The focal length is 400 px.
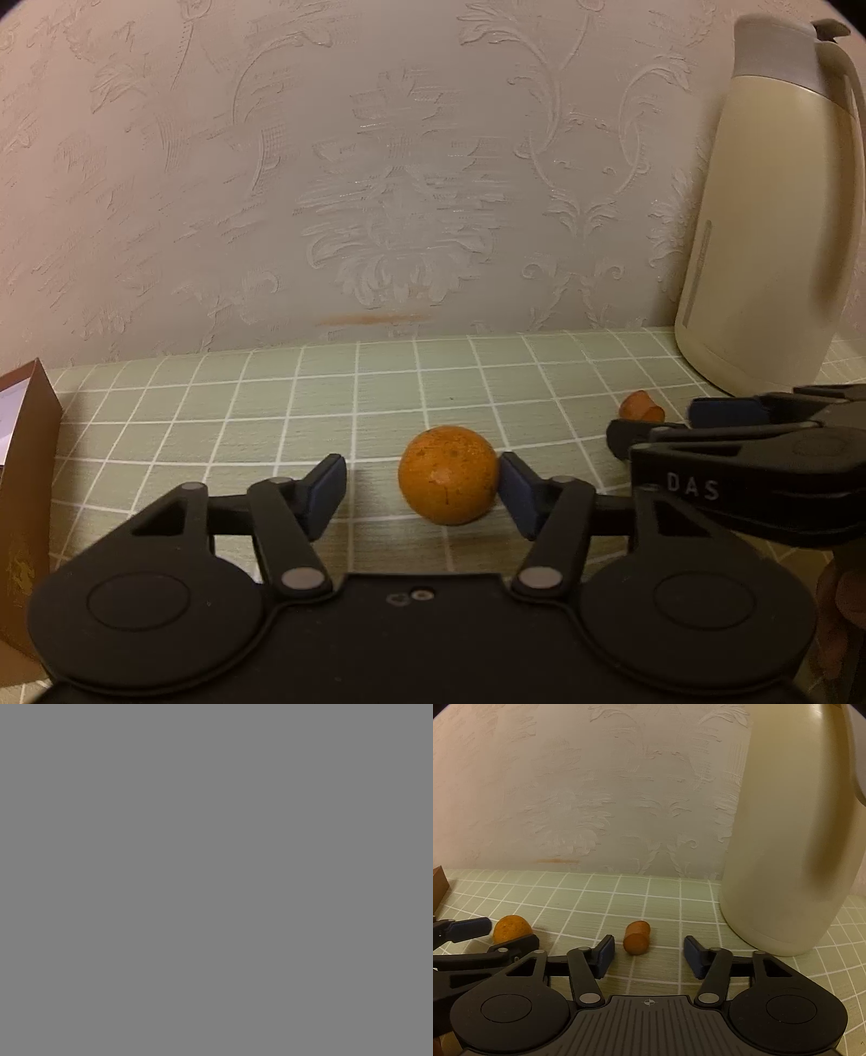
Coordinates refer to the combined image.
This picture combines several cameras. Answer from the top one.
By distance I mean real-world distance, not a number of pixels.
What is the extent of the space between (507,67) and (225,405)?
0.284 m

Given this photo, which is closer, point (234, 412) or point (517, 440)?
point (517, 440)

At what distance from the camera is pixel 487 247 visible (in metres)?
0.281

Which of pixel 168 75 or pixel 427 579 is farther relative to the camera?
pixel 168 75

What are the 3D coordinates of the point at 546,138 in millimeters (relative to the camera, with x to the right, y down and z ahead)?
(86, -161, 241)

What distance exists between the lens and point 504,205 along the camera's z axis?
0.265 m

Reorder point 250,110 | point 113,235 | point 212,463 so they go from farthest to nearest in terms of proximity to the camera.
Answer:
point 113,235 > point 250,110 > point 212,463

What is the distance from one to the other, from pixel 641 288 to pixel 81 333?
50.5 centimetres

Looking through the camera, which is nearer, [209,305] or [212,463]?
[212,463]

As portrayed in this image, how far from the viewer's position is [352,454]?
0.187m

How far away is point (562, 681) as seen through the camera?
0.038 metres

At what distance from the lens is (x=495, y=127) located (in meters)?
0.235

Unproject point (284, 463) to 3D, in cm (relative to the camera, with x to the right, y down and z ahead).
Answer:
(-6.7, 4.6, 18.1)

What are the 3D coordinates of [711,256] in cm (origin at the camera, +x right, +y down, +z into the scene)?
(19.2, -7.4, 21.2)

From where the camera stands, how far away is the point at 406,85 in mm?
215

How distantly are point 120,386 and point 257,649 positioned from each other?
28.4 centimetres

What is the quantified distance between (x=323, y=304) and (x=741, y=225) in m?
0.296

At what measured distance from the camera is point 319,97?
21.2cm

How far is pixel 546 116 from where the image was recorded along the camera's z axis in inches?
9.15

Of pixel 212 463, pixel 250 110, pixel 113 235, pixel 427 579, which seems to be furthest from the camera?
pixel 113 235

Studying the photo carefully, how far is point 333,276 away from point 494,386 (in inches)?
5.49

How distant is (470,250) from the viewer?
281 mm

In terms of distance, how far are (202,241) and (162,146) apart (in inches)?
3.18
